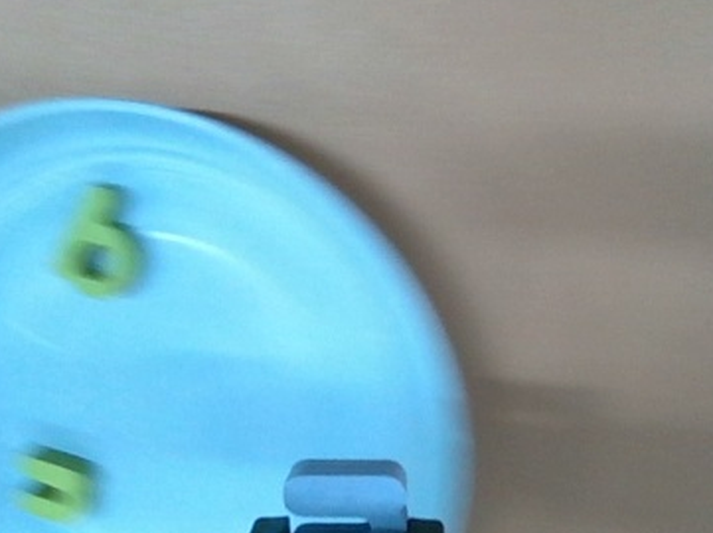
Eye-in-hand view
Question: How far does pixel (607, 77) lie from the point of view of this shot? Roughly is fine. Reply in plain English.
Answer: I'd say 205 mm.

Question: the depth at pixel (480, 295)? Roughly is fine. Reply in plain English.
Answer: 224 mm from the camera.

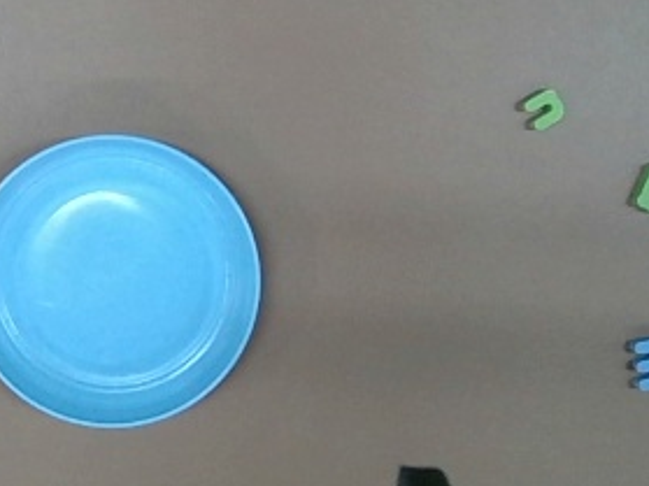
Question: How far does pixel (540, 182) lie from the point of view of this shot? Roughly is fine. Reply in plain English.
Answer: I'd say 663 mm.

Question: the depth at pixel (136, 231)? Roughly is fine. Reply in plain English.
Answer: 612 mm from the camera.

